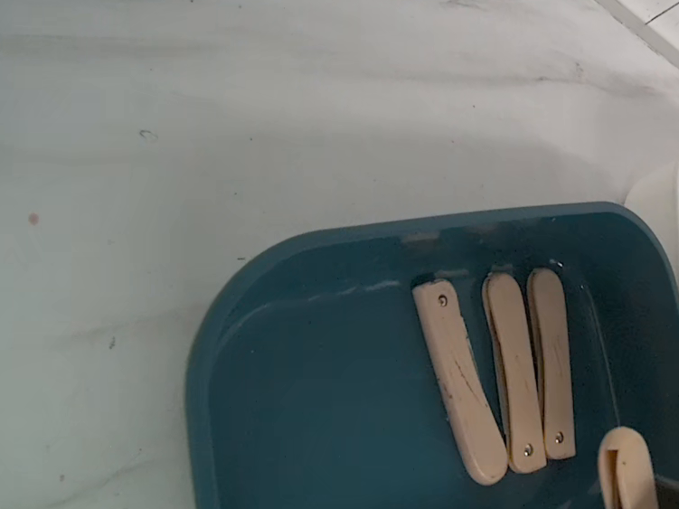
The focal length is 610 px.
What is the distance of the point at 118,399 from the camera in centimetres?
26.9

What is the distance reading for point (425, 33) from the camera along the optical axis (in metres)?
0.355

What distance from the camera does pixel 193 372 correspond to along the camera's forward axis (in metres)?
0.215

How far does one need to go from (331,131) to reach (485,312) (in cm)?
11.8

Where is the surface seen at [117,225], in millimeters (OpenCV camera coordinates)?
(-77, -12, 279)

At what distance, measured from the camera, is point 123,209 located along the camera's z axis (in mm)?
281

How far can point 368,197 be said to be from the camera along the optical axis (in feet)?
1.052

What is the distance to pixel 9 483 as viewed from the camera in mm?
255

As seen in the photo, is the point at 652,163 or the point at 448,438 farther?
the point at 652,163

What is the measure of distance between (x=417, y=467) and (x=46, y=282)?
16.2cm

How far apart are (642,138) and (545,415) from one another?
0.224m

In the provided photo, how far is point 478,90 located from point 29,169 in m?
0.217

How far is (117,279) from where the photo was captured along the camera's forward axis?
27.6 centimetres

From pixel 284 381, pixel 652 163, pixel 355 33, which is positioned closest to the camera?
pixel 284 381

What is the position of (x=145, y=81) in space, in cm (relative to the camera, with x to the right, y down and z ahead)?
(-7.4, -6.8, 29.2)

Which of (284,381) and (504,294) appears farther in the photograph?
(504,294)

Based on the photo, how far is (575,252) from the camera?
1.105 feet

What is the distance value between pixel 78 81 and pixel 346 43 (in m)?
0.118

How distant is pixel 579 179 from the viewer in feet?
1.263

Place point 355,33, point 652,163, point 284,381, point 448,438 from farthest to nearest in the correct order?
point 652,163 → point 355,33 → point 448,438 → point 284,381

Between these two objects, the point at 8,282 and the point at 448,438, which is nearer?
the point at 8,282

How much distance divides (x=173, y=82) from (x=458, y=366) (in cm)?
17.3

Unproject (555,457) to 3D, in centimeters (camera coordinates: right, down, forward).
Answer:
(11.5, 10.4, 32.1)
